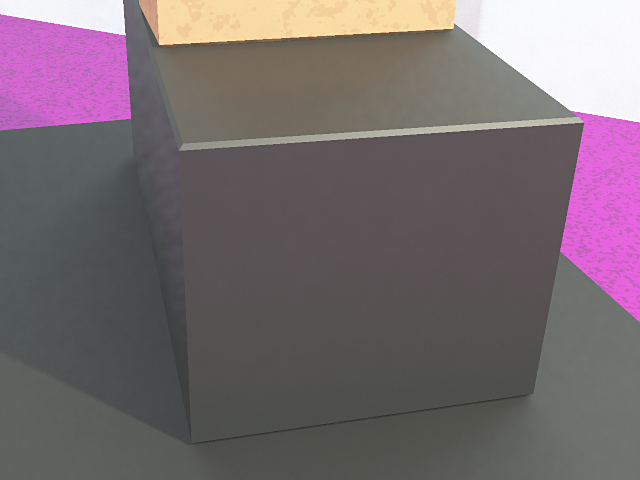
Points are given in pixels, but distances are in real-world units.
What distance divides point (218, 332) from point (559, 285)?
10.2 centimetres

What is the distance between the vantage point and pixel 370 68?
0.584 ft

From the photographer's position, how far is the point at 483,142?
0.512ft

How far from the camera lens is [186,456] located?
0.557ft

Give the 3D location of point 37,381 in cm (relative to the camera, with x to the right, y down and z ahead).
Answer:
(-5.8, 2.9, 18.7)

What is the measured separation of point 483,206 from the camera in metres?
0.162

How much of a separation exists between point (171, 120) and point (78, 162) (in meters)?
0.137

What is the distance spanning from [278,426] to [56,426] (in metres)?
0.043

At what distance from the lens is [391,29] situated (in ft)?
0.646

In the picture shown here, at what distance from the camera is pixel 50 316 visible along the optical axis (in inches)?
8.19

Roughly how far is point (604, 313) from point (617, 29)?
8.07 inches

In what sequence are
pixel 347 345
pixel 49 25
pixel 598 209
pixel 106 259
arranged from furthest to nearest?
1. pixel 49 25
2. pixel 598 209
3. pixel 106 259
4. pixel 347 345

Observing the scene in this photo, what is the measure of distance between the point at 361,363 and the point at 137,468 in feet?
0.149

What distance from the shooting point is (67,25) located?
49.2cm

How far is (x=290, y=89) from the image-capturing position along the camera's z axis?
166 mm

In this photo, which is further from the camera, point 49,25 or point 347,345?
point 49,25

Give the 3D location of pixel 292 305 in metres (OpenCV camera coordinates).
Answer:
(-0.005, 0.012, 0.162)

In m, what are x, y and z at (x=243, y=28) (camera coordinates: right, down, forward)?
(-0.016, -0.043, 0.187)

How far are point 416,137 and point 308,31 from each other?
5.1 cm

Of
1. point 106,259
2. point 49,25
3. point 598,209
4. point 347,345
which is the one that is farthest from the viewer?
point 49,25

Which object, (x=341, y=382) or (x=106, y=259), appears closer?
(x=341, y=382)

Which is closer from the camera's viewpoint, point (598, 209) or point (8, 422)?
point (8, 422)

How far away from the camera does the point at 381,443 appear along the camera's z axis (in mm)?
175
